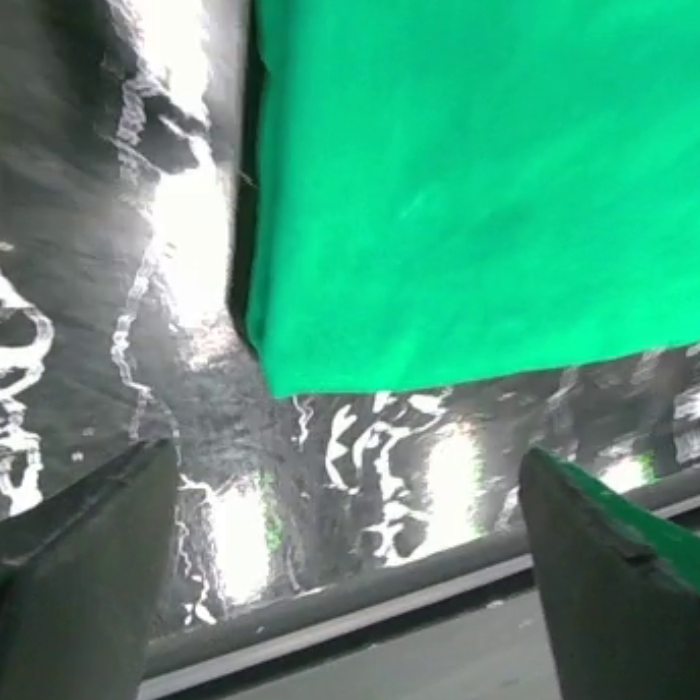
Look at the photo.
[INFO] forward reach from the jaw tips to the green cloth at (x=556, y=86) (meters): 0.117
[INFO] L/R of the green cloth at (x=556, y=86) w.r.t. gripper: right
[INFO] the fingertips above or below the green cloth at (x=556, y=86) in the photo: below
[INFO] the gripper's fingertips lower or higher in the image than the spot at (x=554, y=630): higher
